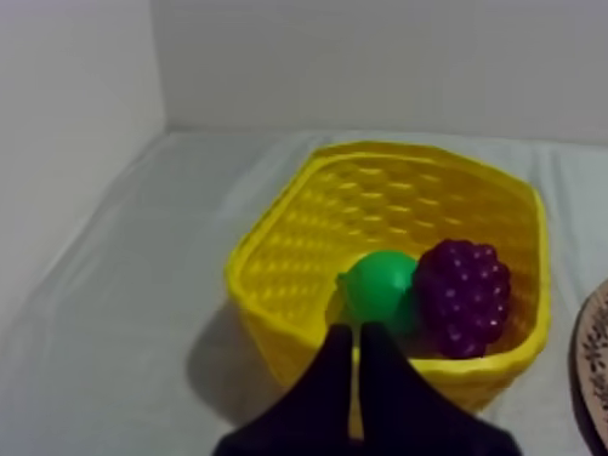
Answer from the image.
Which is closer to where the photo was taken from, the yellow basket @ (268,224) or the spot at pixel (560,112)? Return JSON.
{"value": "yellow basket @ (268,224)"}
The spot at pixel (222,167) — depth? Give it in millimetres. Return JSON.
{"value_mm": 611}
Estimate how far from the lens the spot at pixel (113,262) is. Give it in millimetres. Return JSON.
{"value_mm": 468}
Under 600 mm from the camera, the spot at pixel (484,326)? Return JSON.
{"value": true}
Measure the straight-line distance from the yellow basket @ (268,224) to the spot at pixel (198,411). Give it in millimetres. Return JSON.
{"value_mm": 145}
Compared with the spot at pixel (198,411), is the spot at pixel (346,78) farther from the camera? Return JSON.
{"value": true}
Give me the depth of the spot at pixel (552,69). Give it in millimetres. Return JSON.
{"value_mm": 544}
